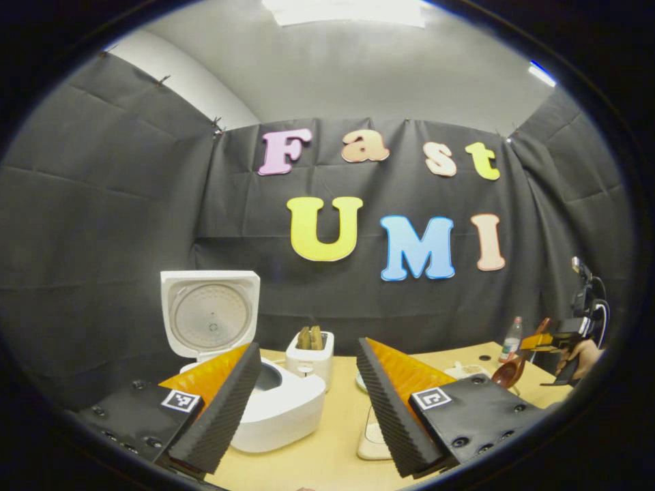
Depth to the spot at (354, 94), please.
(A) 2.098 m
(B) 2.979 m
A
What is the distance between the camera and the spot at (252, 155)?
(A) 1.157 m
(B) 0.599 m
A
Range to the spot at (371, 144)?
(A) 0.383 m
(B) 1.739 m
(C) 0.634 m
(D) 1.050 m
D
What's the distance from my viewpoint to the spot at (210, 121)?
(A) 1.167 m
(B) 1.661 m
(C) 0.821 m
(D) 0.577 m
A
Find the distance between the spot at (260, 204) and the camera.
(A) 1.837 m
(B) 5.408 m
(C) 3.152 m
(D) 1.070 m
D
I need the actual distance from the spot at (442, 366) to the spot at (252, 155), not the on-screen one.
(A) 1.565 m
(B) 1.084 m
A
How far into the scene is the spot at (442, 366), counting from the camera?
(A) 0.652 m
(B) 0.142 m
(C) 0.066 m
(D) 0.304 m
A
